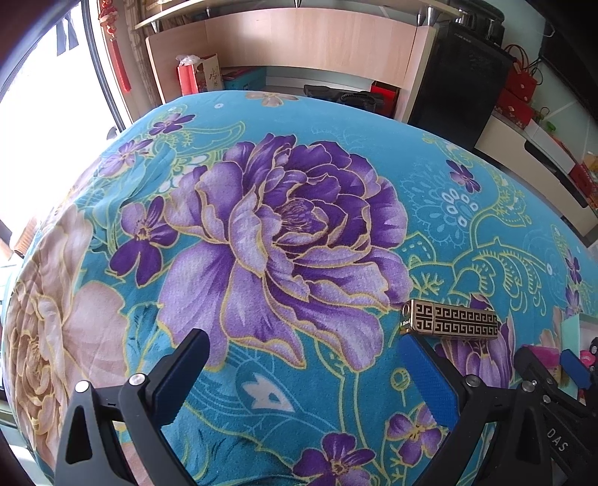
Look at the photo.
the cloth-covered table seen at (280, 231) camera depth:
6 in
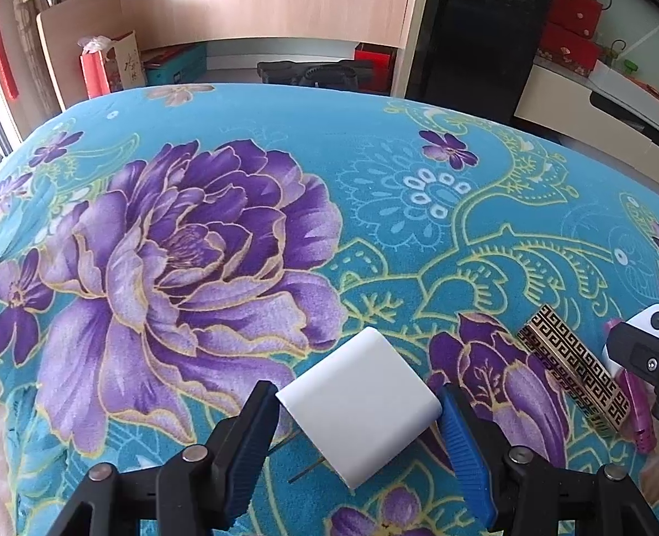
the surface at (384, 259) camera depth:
7 in
